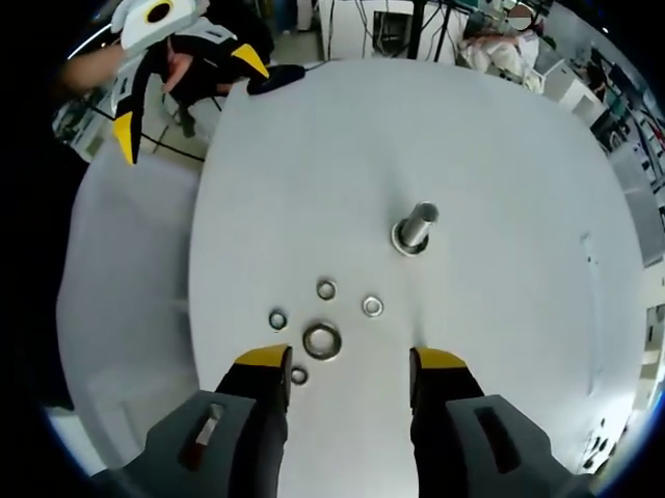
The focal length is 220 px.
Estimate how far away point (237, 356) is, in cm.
18.4
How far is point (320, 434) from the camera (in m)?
0.16
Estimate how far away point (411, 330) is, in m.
0.18
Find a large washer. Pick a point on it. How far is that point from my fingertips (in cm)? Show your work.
Where the fingertips would meet: pixel (346, 354), depth: about 12.5 cm
Large washer: pixel (323, 340), depth: about 18.4 cm
Ahead = object depth - fingertip depth = 18.4 - 12.5 = 5.9 cm
Right of the fingertips: about -1.8 cm
Down from the fingertips: about 1.6 cm
Total distance = sqrt(ahead^2 + right^2 + down^2) = sqrt(5.9^2 + (-1.8)^2 + 1.6^2) = 6.4 cm
